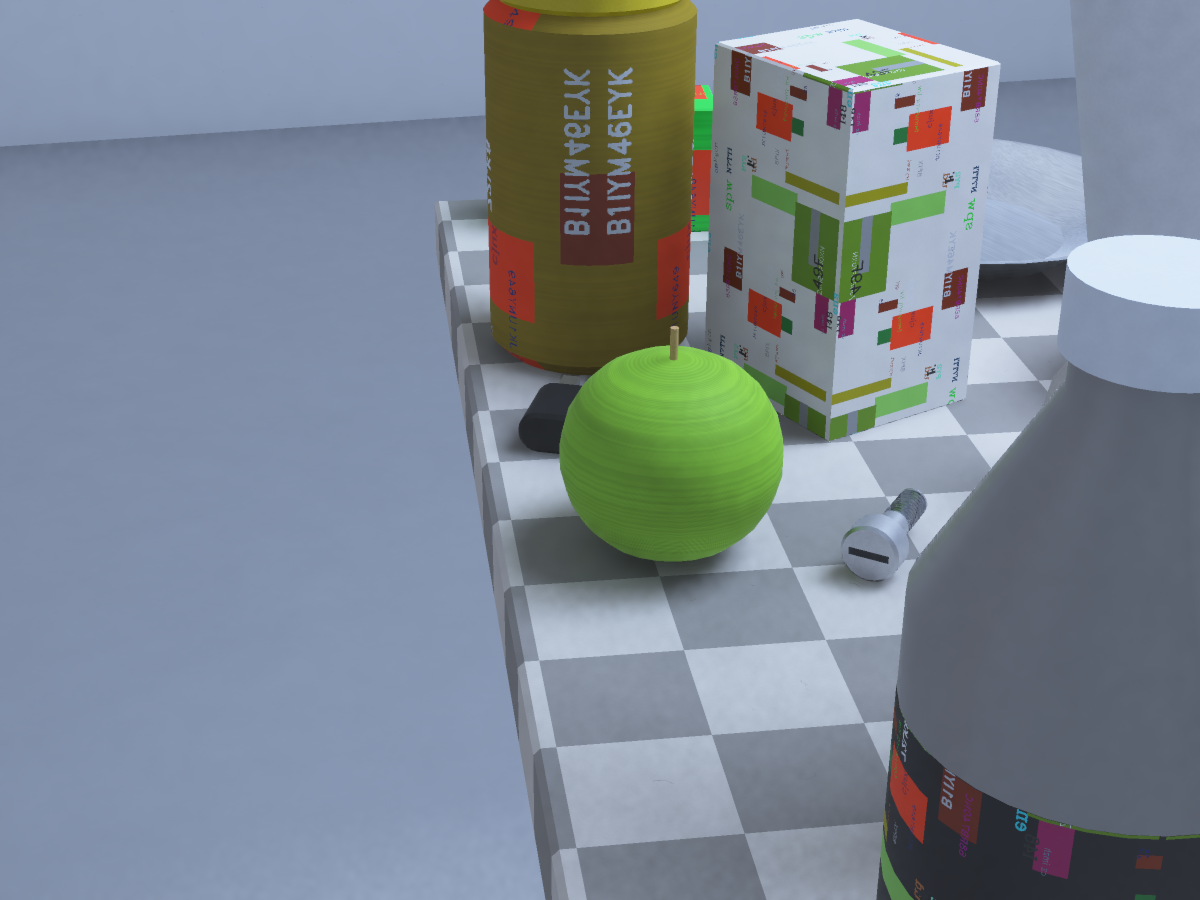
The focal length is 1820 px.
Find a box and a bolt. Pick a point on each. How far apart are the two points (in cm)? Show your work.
Box: pixel (848, 219), depth ≈ 60.9 cm
Bolt: pixel (882, 538), depth ≈ 55.1 cm
Gap across the image ≈ 10.4 cm
Depth gap = 60.9 - 55.1 = 5.8 cm
Distance = √(gap across the image² + depth gap²) = √(10.4² + 5.8²) = 11.9 cm
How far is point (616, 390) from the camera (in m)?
0.54
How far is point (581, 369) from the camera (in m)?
0.69
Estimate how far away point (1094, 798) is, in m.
0.27
